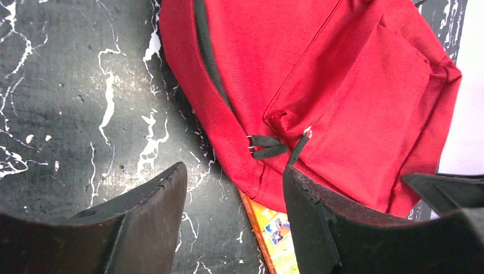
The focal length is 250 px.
Which side border of the image, right or left, has more space between it and the bag at <333, 65>? Answer: left
Rotate the picture 90 degrees anticlockwise: which edge, top or bottom, is the bag at <333, 65> now closer to? Answer: top
